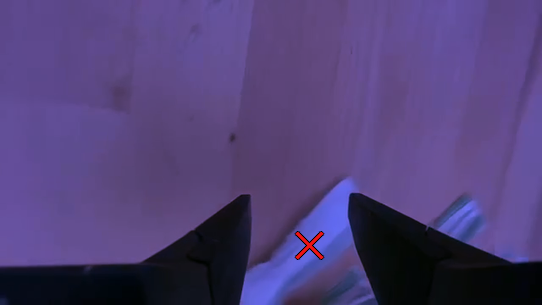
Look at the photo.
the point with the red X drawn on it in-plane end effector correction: 0.9 cm right, 4.1 cm down
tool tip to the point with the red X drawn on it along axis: 2.5 cm
